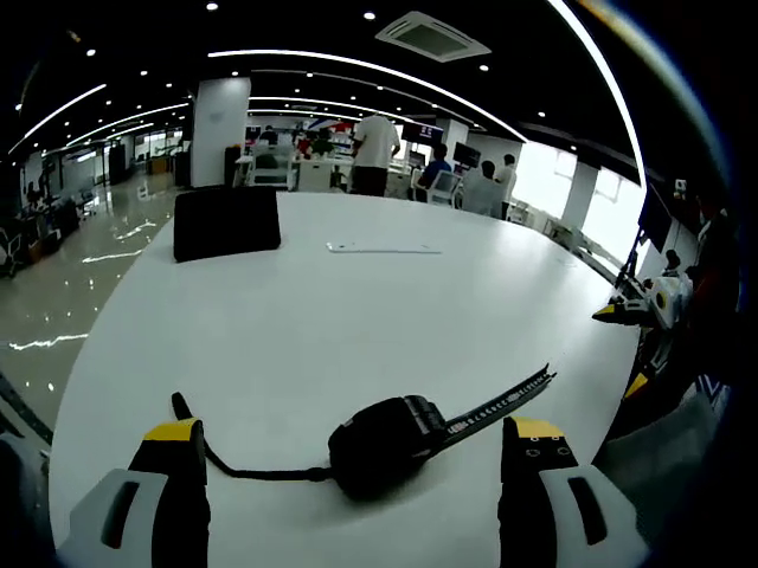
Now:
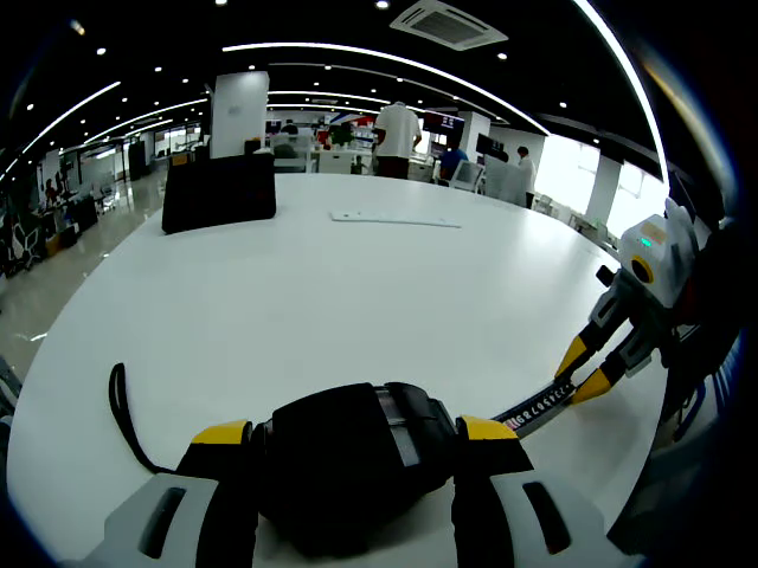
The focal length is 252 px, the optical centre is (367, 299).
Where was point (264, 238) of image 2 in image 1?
[273, 269]
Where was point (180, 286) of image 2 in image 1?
[214, 322]
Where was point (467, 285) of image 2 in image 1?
[450, 312]
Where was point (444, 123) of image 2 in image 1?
[423, 133]
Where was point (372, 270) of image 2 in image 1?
[375, 303]
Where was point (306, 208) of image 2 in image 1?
[306, 238]
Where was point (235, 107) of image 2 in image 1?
[216, 113]
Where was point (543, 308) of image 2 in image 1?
[512, 327]
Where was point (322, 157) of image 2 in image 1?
[303, 167]
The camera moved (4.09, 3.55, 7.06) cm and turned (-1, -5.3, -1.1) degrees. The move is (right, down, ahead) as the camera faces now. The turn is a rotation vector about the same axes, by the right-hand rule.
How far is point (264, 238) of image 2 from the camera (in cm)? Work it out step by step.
Same point in image 1: (273, 269)
Lens distortion: too large to triangulate
Estimated depth ≈ 34.5 cm
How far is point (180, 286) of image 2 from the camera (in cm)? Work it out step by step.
Same point in image 1: (214, 322)
Lens distortion: too large to triangulate
Estimated depth ≈ 23.0 cm
